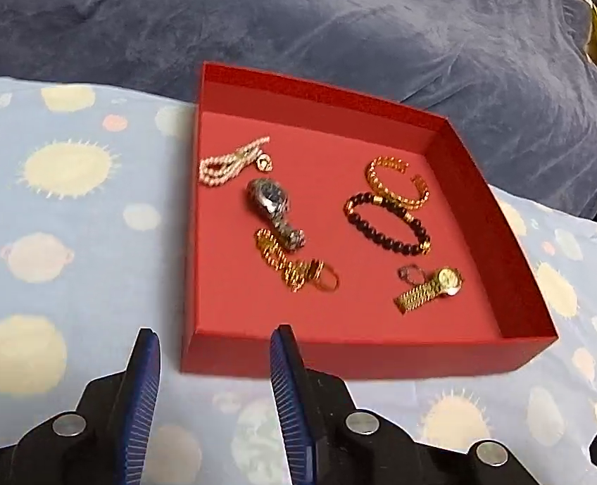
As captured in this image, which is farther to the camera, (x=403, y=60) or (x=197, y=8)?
(x=403, y=60)

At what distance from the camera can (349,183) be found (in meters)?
0.361

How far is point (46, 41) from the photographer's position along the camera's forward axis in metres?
0.629

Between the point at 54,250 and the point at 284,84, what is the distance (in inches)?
9.06

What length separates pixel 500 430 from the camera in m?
0.257

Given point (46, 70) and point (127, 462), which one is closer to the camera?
point (127, 462)

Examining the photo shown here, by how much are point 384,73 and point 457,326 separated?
2.005 ft

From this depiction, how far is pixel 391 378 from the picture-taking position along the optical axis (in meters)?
0.249

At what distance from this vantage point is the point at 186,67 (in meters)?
0.711

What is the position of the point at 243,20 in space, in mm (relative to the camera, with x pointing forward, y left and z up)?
(686, 82, 385)

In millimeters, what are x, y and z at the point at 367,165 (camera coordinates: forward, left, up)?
(387, -63, 68)

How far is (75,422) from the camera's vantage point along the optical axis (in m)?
0.072

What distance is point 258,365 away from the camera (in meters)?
0.208

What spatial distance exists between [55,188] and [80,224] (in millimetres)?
37

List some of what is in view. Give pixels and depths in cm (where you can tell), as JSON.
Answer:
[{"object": "gold bangle", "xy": [398, 181]}, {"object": "silver watch", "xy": [274, 209], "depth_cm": 29.0}, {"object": "dark bead bracelet", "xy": [387, 223]}, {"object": "red open box", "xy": [521, 318], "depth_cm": 29.0}, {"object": "pearl bracelet", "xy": [232, 163]}, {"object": "gold watch", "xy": [429, 290], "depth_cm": 30.7}]

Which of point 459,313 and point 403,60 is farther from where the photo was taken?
point 403,60

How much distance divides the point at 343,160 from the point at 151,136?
0.541ft

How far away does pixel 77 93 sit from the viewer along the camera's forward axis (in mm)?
320
